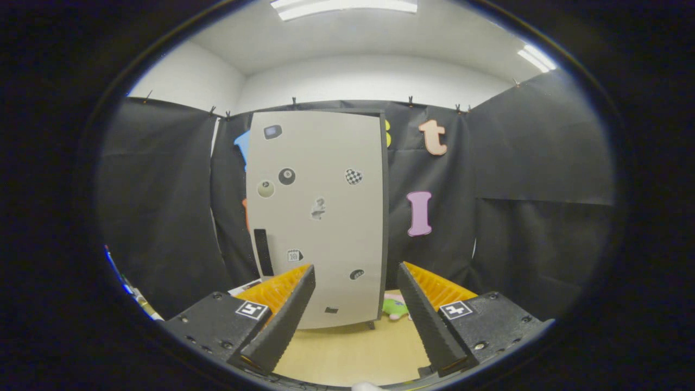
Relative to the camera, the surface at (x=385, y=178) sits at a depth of 48 centimeters.
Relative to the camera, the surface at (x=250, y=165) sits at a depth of 35 centimeters.
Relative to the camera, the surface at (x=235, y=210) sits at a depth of 105 centimeters.
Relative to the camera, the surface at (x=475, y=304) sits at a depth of 6 centimeters.
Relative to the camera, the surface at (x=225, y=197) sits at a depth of 104 centimeters.
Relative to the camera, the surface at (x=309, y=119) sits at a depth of 39 centimeters.
